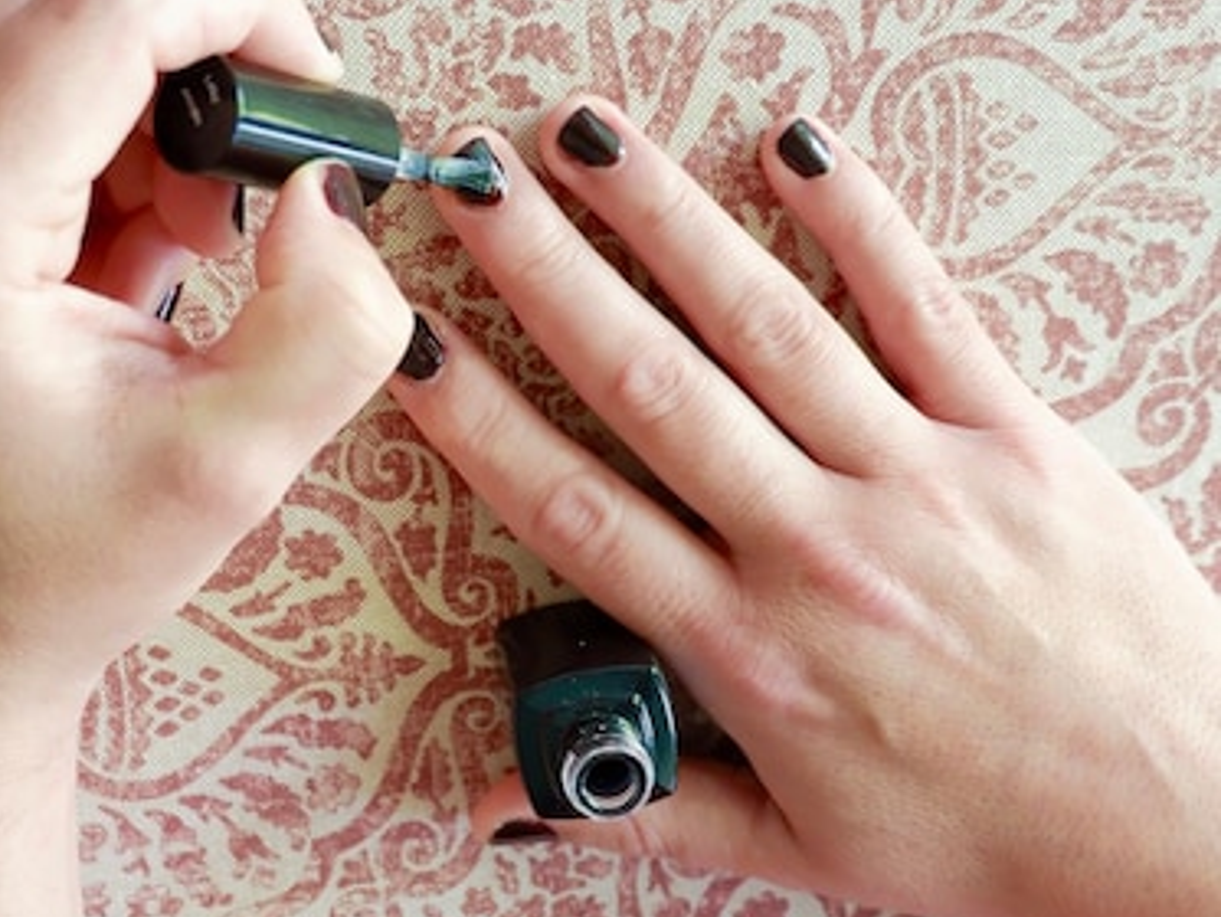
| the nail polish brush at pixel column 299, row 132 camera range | 21.8 in |
